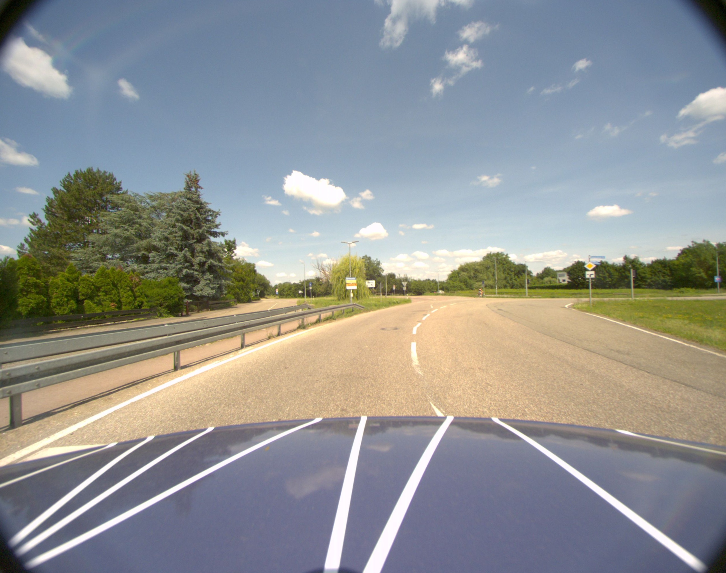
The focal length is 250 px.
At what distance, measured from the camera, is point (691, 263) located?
4752 centimetres

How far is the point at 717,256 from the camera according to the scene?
45334mm

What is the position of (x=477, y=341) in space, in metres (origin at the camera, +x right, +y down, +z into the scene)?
(3.58, 1.66, 8.07)

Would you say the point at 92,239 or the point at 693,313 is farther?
the point at 92,239

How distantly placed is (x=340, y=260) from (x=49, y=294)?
41103mm

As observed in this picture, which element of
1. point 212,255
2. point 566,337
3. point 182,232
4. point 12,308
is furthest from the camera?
point 212,255

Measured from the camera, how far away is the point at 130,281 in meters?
14.7

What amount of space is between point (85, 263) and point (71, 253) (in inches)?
88.8

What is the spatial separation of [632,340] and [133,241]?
38.4 meters

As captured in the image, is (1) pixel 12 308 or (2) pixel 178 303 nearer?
(1) pixel 12 308

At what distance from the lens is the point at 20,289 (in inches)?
353

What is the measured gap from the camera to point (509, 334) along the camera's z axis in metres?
9.12

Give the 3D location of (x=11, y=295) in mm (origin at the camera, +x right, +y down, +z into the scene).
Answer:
(-12238, 213, 8836)

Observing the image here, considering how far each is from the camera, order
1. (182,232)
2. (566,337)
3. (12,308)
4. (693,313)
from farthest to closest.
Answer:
1. (182,232)
2. (693,313)
3. (12,308)
4. (566,337)

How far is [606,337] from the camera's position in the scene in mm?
8144

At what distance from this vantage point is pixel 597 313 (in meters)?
14.0

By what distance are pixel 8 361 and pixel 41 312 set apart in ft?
32.4

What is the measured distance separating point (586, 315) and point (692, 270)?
57.8 m

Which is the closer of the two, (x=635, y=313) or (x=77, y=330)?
(x=77, y=330)

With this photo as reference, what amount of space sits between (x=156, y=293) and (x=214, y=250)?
12030 mm

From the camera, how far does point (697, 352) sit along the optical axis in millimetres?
6298

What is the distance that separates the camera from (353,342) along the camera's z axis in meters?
8.04

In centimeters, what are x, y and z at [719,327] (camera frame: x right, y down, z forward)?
(1298, 140, 933)
